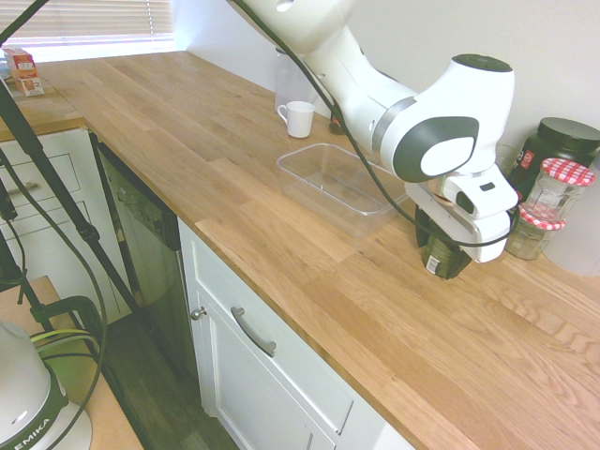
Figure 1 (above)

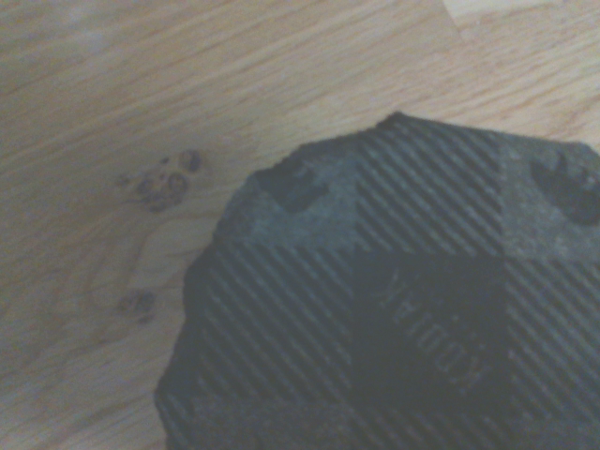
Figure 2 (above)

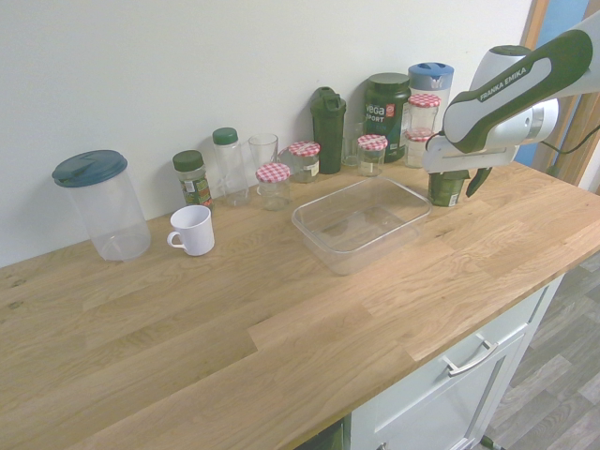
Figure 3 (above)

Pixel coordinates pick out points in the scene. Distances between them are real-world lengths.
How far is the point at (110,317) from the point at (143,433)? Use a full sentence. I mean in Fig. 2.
The segment joining the point at (110,317) and the point at (143,433) has a length of 0.035 meters.
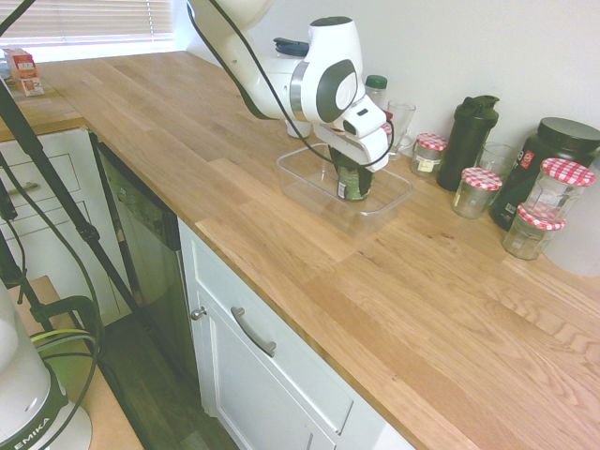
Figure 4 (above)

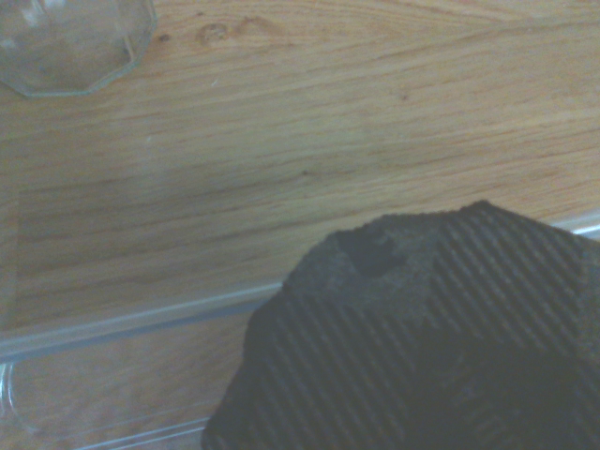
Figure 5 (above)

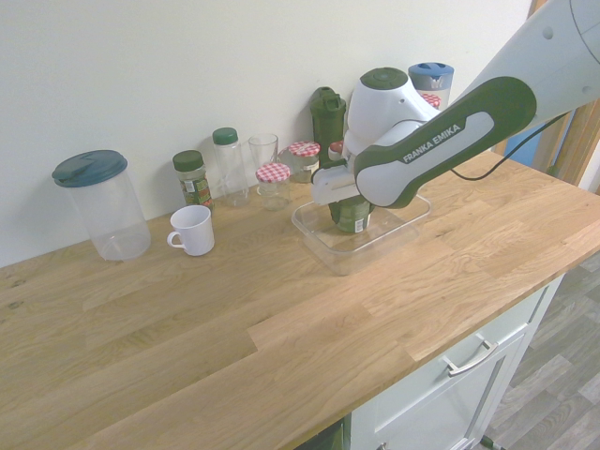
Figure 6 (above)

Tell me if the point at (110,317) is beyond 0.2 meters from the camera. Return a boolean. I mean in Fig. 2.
false
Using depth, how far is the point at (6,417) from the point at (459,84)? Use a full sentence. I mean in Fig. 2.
The distance from the point at (6,417) to the point at (459,84) is 0.175 meters.
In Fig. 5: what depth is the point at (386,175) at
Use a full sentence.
The point at (386,175) lies at roughly 0.197 meters from the camera.
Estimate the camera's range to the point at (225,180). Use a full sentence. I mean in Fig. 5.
The z-distance from the camera to the point at (225,180) is 0.194 meters.
